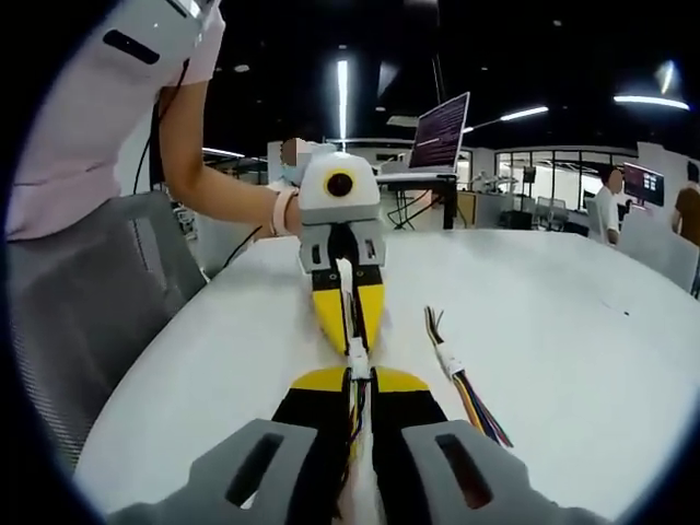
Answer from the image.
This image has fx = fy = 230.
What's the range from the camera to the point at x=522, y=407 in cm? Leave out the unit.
10.5

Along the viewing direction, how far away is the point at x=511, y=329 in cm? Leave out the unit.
18.7

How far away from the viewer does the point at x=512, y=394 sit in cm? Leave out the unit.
11.9

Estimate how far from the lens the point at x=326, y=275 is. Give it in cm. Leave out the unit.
20.6

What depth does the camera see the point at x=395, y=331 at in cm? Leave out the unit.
20.5

